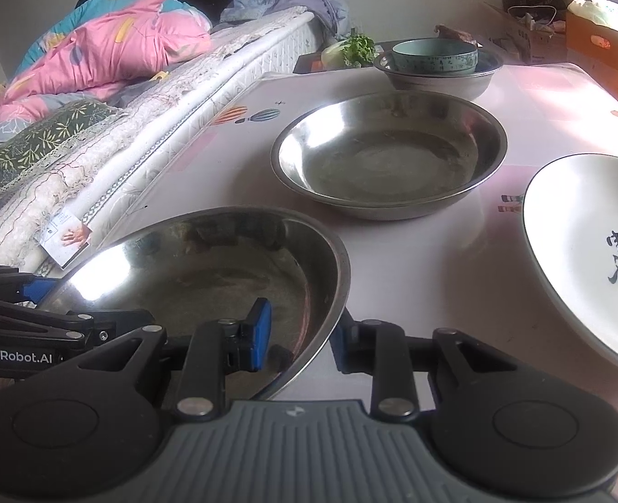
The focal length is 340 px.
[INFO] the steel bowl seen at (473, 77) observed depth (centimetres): 33
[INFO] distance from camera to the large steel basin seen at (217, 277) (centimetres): 20
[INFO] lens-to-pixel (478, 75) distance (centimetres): 32
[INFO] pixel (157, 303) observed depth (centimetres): 19
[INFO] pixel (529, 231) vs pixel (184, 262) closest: pixel (529, 231)
